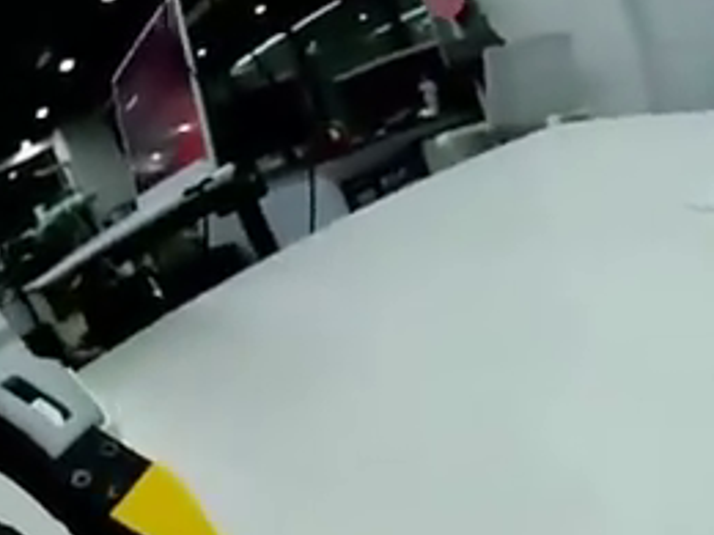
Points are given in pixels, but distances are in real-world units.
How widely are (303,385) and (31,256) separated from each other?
10.697 ft

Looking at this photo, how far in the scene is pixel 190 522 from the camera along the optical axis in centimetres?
13.0

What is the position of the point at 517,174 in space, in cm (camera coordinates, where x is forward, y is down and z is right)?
(67.6, -11.8, 19.0)

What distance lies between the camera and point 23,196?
3.78 m

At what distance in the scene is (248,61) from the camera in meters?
3.77

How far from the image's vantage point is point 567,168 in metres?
0.63

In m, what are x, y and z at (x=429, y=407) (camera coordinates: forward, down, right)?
(0.237, 0.058, 0.031)

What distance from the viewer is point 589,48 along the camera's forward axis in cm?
204.2

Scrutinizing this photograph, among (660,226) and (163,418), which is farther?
(660,226)

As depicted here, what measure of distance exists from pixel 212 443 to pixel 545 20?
7.574 ft

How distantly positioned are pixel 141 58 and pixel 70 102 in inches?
158.42

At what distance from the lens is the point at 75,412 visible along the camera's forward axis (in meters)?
0.14

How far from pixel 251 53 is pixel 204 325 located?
12.124 feet

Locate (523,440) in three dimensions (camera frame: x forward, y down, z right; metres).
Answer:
(0.195, 0.059, 0.060)

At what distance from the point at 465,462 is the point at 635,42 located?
219.9cm

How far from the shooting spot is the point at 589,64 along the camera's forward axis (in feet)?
6.78

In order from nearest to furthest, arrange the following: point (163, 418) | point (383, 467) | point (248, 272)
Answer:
point (383, 467)
point (163, 418)
point (248, 272)

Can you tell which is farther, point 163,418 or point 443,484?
point 163,418

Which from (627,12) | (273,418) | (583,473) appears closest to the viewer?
(583,473)

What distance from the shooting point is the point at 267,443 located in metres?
0.25

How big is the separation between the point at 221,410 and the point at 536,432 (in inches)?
7.11

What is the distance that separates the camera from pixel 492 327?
0.956ft

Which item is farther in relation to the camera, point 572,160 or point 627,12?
point 627,12
